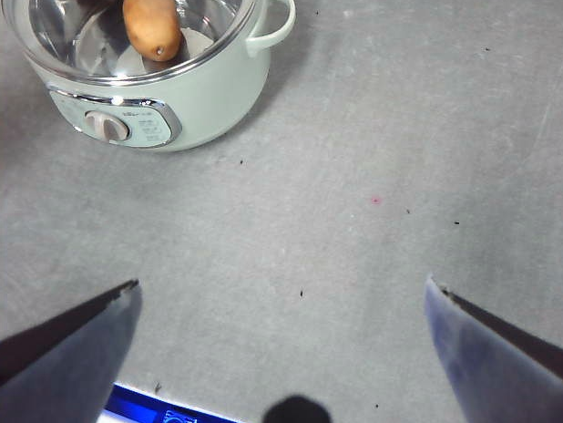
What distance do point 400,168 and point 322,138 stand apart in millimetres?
98

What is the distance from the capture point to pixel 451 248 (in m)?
0.439

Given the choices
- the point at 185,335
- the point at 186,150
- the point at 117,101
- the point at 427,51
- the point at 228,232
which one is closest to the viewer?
the point at 117,101

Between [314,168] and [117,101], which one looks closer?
[117,101]

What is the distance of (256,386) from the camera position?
1.298ft

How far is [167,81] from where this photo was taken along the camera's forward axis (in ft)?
1.170

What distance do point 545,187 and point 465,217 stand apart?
103mm

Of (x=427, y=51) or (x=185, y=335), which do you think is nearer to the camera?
(x=185, y=335)

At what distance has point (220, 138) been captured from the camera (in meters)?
0.490

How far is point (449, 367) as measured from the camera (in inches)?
4.61

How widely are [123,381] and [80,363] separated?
345 mm

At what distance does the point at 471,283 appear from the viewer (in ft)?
1.396

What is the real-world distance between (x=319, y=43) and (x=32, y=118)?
1.198 ft

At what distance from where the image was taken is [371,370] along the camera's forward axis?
0.399m

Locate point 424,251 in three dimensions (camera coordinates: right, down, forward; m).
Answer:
(0.154, 0.043, 0.439)

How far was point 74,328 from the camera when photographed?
0.307 feet

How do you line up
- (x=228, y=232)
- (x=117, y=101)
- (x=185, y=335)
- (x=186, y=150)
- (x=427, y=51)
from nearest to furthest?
(x=117, y=101) < (x=185, y=335) < (x=228, y=232) < (x=186, y=150) < (x=427, y=51)

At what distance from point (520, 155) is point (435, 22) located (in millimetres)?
212

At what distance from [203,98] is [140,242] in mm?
171

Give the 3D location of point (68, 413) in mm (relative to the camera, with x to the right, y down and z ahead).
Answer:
(-47, 45, 93)

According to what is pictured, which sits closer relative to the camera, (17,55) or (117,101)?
(117,101)

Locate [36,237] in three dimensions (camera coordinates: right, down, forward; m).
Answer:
(-0.263, 0.028, 0.450)

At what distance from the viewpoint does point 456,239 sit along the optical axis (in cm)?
44.2
